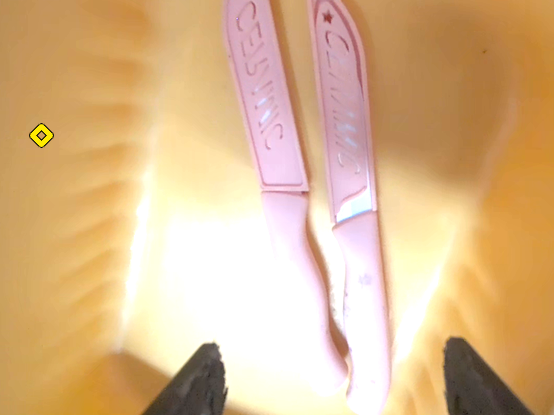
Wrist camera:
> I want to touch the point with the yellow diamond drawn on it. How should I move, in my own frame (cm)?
Left 9cm / up 5cm / forward 4cm
